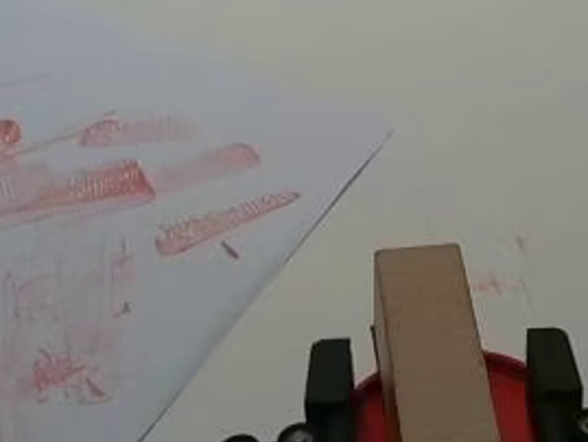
The estimated depth of pixel [560, 316] from the camera is 8.8 in.
The depth of pixel [285, 40] is 12.0 in.
In camera coordinates, pixel [322, 215] has a depth of 9.9 in.
The actual distance between pixel [337, 368] and pixel [381, 239] is close to 3.3 in.
